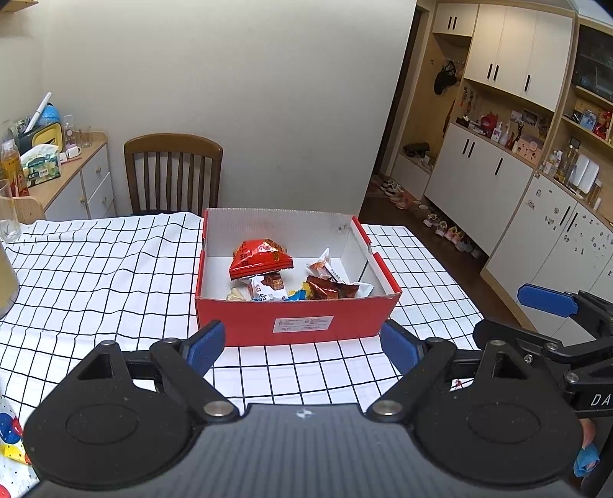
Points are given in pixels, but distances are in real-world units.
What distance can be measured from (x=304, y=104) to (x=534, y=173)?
1603 millimetres

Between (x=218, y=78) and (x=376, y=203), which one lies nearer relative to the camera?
(x=218, y=78)

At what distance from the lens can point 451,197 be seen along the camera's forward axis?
7.305ft

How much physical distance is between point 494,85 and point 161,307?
2.495m

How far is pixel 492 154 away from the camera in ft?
5.714

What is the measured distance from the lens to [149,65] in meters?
0.798

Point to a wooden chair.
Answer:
(174,172)

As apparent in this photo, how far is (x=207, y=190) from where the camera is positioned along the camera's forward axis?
113.7 cm

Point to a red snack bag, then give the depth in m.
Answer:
(260, 258), 0.458 m

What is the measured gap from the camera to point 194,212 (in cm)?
118.7

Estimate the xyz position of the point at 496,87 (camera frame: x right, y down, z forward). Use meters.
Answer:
(1.499, -1.293, 1.540)

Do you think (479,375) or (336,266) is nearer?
(479,375)

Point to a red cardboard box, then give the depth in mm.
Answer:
(299, 320), 361 mm

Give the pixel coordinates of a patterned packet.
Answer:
[11, 433]

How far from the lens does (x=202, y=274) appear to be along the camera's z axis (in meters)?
0.351

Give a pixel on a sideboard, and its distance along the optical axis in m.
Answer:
(72,172), 0.652 m

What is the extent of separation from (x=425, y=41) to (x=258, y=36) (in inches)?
91.32

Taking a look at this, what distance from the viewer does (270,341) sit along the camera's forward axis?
1.273 ft

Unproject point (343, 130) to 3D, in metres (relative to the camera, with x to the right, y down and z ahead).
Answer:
(0.189, -0.567, 1.211)

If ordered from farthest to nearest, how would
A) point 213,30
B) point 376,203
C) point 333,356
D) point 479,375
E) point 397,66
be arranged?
point 376,203, point 397,66, point 213,30, point 333,356, point 479,375

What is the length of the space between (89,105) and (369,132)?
1.263 meters

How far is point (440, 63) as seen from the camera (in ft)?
7.412
